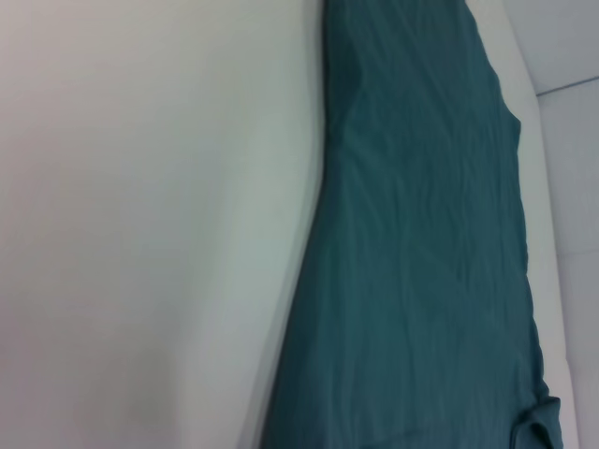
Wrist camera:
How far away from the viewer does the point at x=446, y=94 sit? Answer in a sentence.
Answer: Its depth is about 55.8 centimeters.
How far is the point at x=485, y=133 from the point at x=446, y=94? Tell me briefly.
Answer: Just about 14.5 centimeters.
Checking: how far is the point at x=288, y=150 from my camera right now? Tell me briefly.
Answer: Depth: 28.1 centimeters.
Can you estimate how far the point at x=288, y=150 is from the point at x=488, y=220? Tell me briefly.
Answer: Close to 39.1 centimeters.
